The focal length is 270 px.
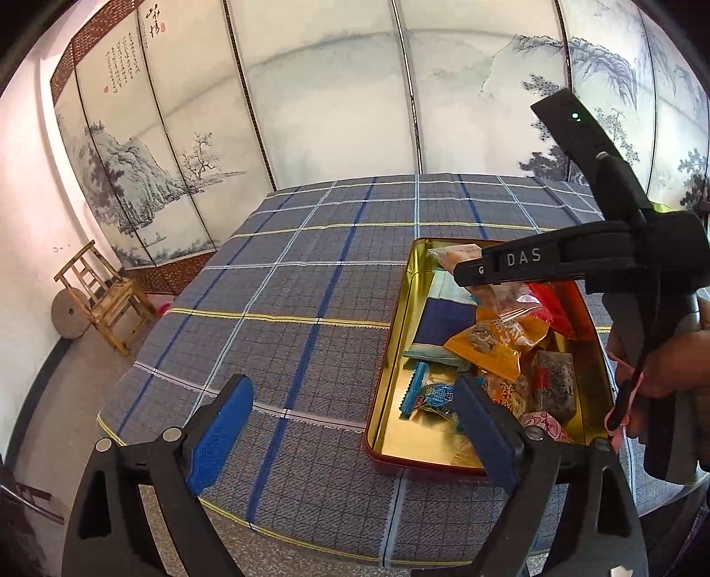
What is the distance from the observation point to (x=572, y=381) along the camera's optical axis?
156 mm

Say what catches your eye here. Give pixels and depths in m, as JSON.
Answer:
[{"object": "checked tabletop", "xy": [283, 311], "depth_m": 0.319}]

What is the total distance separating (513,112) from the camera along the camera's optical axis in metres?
0.537

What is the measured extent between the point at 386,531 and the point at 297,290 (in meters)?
0.286

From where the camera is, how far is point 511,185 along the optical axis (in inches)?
20.10

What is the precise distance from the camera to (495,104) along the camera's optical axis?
53.7 cm

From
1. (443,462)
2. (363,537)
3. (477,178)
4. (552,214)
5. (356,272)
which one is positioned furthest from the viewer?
(477,178)

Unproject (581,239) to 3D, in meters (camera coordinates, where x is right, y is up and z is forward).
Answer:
(0.090, 0.025, 0.078)

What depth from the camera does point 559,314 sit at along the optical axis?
0.204m

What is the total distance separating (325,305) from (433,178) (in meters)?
0.458

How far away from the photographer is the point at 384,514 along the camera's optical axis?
146 mm

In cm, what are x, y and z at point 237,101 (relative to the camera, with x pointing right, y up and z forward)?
(-38.1, 66.0, 66.2)

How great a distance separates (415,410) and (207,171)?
3.693ft

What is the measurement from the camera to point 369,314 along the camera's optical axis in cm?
29.1

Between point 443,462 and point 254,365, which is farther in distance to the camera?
point 254,365

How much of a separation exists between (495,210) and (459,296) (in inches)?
10.59

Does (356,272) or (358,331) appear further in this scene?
(356,272)

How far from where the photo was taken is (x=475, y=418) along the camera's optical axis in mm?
81
